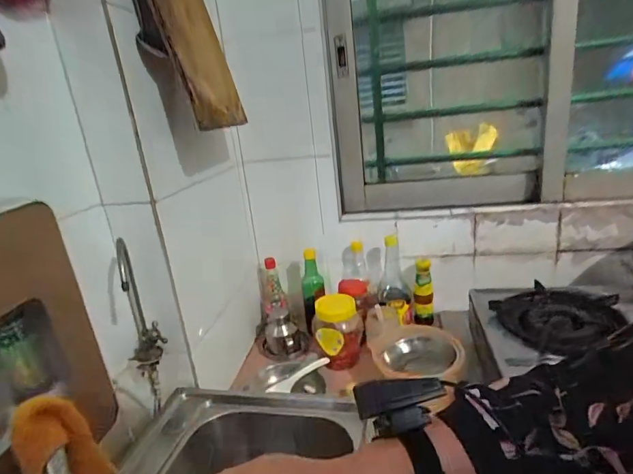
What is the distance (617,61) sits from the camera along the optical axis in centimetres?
91.4

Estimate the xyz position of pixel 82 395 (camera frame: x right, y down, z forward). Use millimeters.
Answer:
(-304, 205, 523)

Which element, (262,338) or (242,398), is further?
(262,338)

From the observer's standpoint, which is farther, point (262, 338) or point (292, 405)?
point (262, 338)

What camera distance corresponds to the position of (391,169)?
3.600 ft

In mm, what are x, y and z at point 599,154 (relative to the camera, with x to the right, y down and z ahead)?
(685, -201, 977)

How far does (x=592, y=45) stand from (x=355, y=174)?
596 mm

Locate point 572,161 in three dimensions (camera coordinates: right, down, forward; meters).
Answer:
(0.626, -0.186, 0.986)

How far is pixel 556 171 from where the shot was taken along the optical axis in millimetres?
969

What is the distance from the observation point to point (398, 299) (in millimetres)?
1002

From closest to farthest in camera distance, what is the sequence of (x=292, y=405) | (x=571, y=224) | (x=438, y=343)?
(x=292, y=405) < (x=438, y=343) < (x=571, y=224)

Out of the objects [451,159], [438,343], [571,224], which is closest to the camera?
[438,343]

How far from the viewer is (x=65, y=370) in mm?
499

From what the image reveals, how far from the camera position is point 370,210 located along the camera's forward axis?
1131 millimetres

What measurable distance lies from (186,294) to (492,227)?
0.768 meters

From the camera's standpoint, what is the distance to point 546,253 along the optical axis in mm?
992

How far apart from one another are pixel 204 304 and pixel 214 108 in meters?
0.510

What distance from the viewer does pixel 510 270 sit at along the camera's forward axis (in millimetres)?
1017

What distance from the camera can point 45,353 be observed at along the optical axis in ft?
1.568

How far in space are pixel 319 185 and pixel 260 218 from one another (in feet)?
0.633

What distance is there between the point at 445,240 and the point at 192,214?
2.088 ft

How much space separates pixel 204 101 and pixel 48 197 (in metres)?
0.297

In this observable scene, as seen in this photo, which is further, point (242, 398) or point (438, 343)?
point (438, 343)
